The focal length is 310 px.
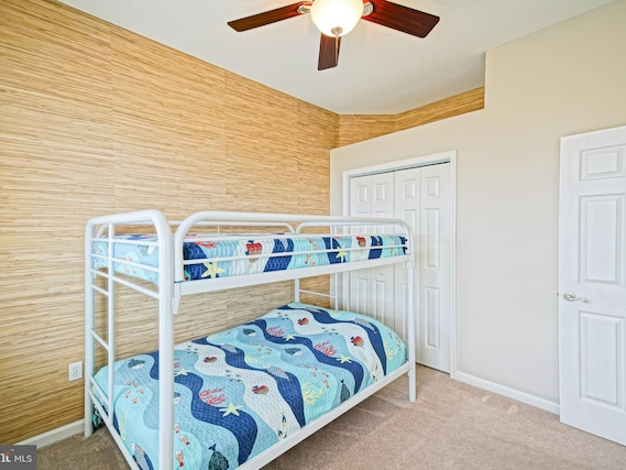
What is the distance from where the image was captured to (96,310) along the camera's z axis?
6.61ft

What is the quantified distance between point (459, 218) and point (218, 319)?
2.18m

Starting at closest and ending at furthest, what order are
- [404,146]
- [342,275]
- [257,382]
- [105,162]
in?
[257,382], [105,162], [404,146], [342,275]

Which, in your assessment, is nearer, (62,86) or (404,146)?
(62,86)

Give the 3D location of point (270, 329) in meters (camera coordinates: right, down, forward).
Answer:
(-0.34, 0.76, 2.48)

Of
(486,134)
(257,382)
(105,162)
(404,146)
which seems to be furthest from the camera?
(404,146)

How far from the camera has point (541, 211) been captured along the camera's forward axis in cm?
217

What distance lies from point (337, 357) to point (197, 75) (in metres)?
2.37

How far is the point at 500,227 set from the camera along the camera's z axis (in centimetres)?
238

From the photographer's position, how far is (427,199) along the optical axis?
2867 millimetres

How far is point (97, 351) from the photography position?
202 centimetres

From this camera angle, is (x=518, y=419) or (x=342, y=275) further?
(x=342, y=275)

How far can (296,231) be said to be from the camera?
307cm

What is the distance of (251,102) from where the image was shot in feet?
9.28

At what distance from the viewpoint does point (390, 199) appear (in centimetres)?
315

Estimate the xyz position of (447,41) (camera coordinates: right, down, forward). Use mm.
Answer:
(967, -1394, 2240)

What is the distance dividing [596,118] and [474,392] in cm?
207

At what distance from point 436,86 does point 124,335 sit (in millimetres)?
3312

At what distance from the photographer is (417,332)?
2970mm

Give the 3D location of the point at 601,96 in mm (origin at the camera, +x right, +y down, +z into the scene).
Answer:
(1799, -865, 1943)

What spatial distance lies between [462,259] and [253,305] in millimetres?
1859

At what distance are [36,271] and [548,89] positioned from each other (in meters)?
3.46
